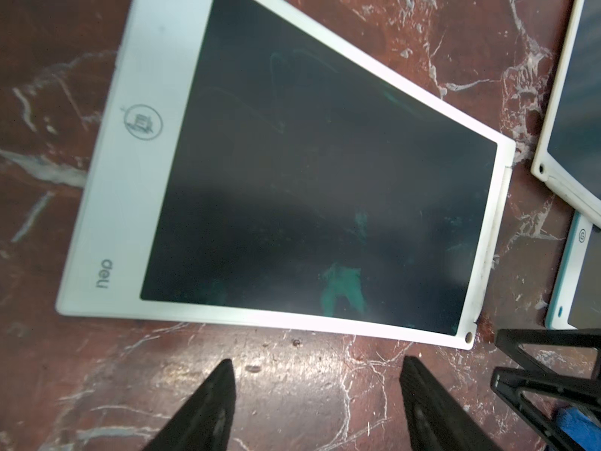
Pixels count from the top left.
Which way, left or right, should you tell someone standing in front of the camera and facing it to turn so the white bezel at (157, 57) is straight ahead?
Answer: right
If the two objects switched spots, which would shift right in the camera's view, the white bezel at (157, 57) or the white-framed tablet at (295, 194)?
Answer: the white bezel
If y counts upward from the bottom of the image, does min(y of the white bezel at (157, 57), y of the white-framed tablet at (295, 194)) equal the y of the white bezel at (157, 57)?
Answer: no
